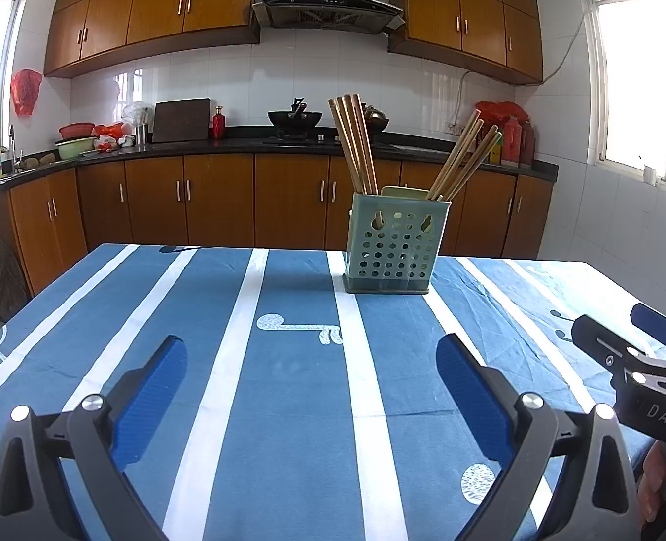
[request] What's the depth of point (243, 214) in this frame?
A: 3.00 metres
B: 1.53 metres
[reply] B: 1.53 metres
[request] How far away from the viewer does point (226, 160) sit?
A: 1.40 metres
B: 2.58 metres
[reply] A: 1.40 metres
[request] Figure out whether point (130, 102) or point (555, 335) is nearer the camera.
A: point (130, 102)
B: point (555, 335)
[reply] B: point (555, 335)
[request] Could you estimate how far point (234, 255) is from the camera?
A: 0.51 metres
B: 0.28 metres
[reply] A: 0.51 metres
[request] What is the direct line distance between point (130, 102) and point (243, 214)?
A: 0.65 metres
B: 1.40 metres
[reply] B: 1.40 metres
